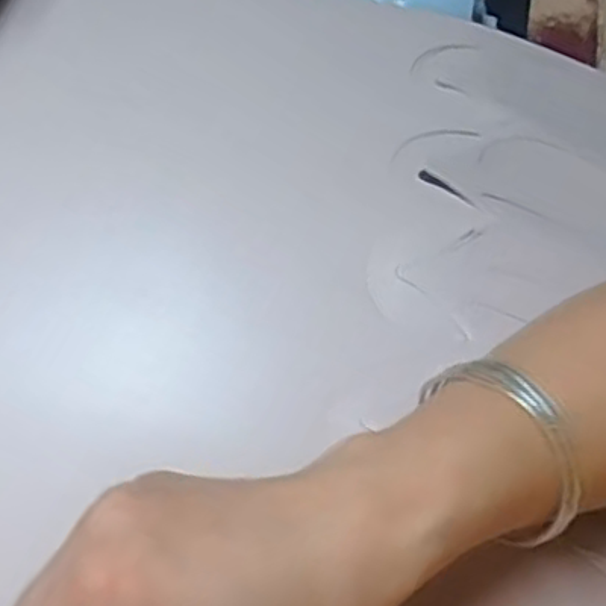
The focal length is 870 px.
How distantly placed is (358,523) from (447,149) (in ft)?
0.90

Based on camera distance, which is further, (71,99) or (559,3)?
(559,3)

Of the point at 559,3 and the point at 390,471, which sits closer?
the point at 390,471

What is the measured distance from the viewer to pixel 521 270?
0.41m

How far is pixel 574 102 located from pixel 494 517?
33.5 centimetres

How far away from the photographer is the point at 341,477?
24.2cm

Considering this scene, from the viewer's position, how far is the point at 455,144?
0.46 meters

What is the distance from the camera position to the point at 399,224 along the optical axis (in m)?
0.43

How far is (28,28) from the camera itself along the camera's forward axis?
545mm

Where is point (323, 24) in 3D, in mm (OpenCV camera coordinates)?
(13, -170, 530)

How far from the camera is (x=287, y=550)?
22.0 centimetres

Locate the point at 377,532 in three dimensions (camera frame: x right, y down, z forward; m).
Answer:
(0.020, 0.060, 0.230)

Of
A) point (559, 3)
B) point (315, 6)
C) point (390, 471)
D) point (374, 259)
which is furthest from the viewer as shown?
point (559, 3)

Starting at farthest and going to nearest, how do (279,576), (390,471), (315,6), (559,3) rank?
(559,3)
(315,6)
(390,471)
(279,576)

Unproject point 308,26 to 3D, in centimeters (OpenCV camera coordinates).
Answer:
(0.4, -16.9, 53.2)

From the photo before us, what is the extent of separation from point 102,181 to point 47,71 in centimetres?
7.3

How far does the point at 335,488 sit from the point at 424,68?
33.1 centimetres

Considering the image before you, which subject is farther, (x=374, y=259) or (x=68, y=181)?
(x=68, y=181)

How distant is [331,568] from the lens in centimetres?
22.1

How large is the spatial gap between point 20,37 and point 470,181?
0.969 feet

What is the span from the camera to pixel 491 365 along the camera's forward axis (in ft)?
0.91

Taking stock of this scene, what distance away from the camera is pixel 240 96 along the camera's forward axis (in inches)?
21.31

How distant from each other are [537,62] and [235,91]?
7.31 inches
